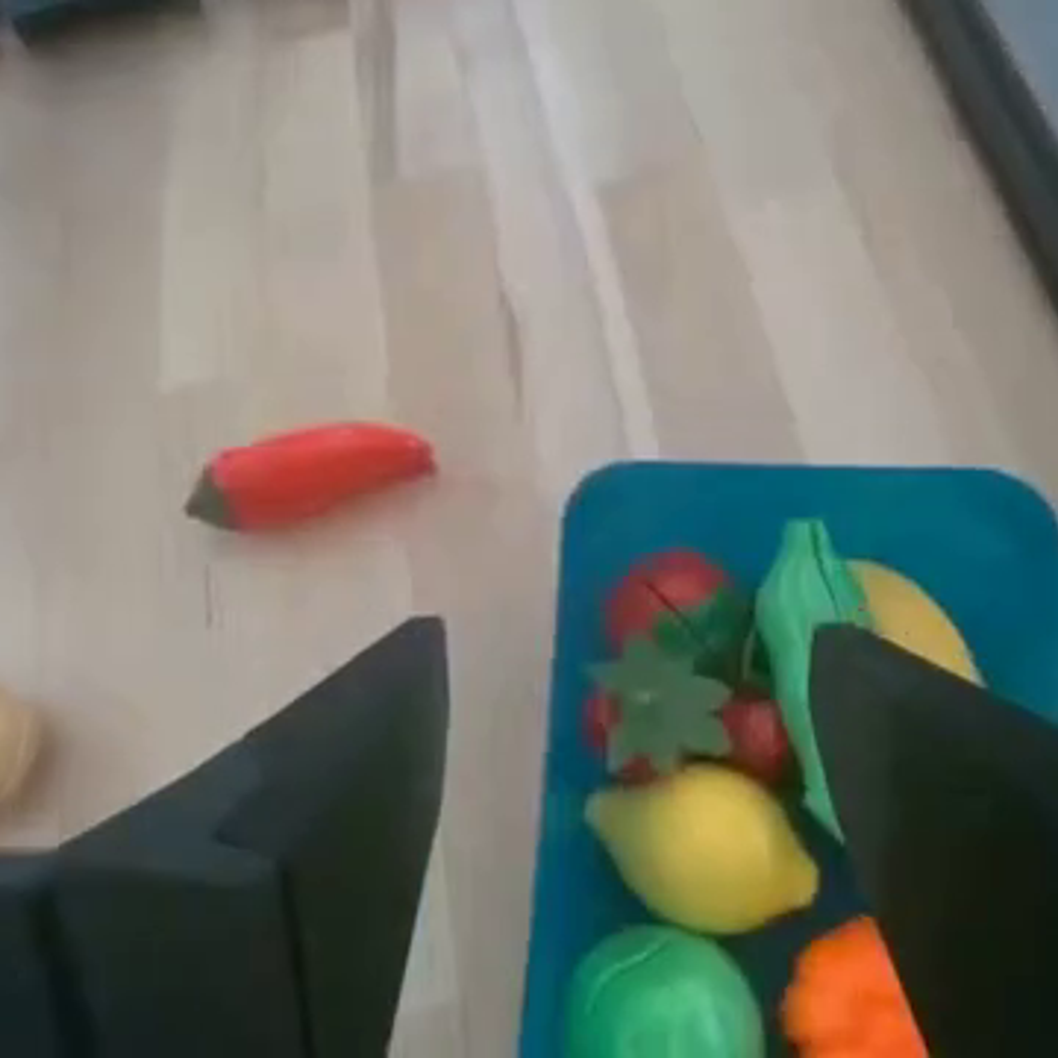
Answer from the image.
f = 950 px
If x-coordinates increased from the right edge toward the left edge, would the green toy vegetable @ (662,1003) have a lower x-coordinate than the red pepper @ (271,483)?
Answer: yes
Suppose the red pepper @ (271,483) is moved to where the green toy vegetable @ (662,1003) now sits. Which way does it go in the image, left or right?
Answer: right
